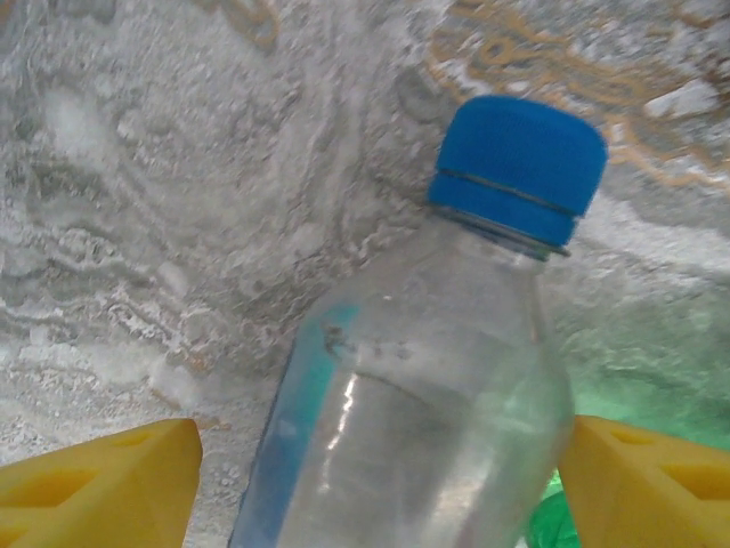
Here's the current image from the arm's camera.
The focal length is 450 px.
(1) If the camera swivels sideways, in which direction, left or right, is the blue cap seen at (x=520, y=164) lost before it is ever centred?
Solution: left
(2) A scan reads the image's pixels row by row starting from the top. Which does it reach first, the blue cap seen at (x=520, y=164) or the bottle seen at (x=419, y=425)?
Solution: the blue cap
